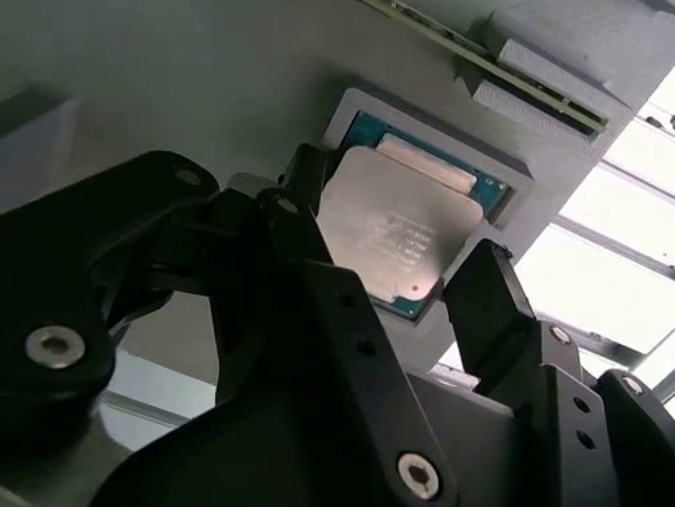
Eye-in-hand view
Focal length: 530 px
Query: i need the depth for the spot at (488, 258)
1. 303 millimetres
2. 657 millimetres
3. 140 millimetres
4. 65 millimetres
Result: 3
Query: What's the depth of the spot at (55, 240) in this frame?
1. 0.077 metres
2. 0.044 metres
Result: 1
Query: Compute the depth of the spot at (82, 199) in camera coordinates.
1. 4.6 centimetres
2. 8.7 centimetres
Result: 2
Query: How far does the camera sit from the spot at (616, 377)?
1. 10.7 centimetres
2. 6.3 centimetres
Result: 1
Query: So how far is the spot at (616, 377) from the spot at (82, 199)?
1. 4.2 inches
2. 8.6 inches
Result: 1
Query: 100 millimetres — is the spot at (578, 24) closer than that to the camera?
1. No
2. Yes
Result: 1
